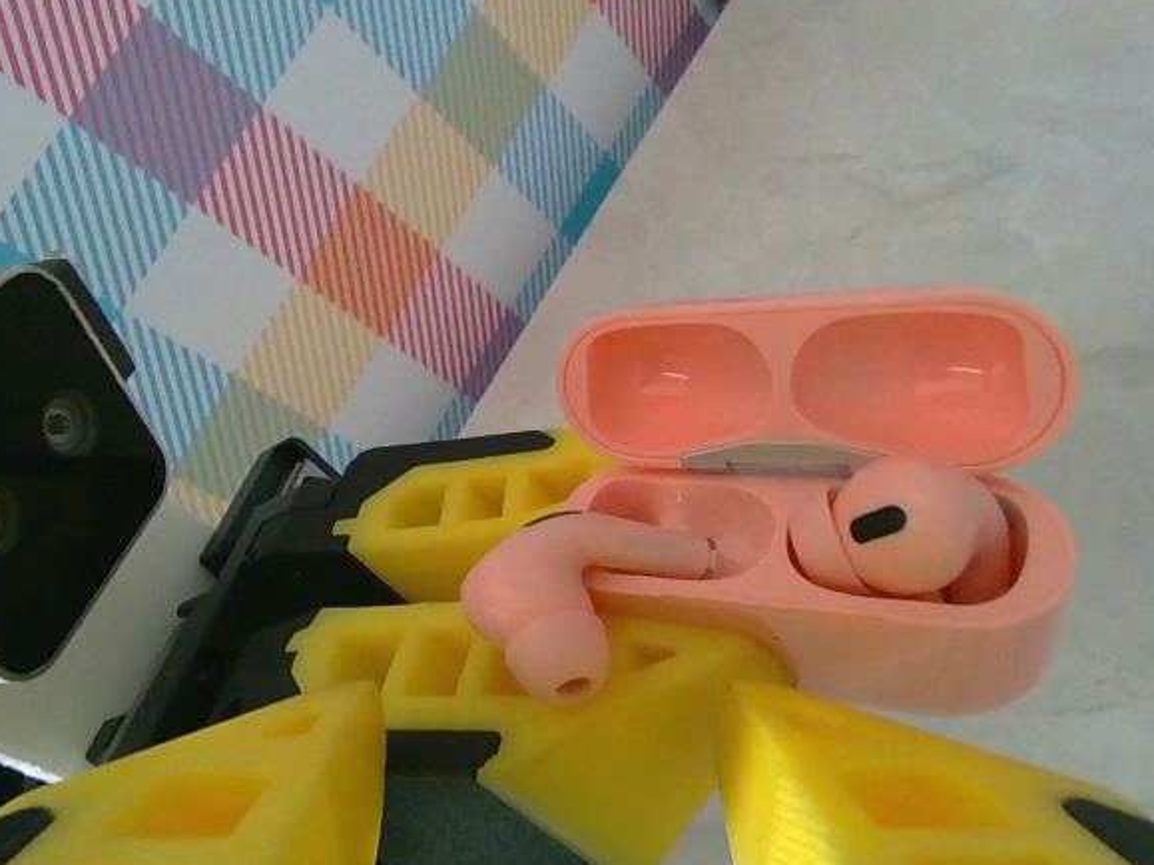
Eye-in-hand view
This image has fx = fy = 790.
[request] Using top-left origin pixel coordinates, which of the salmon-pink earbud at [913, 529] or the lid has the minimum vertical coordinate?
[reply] the lid
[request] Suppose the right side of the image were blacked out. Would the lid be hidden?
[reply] yes
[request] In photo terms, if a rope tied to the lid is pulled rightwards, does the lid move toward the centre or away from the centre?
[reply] away from the centre
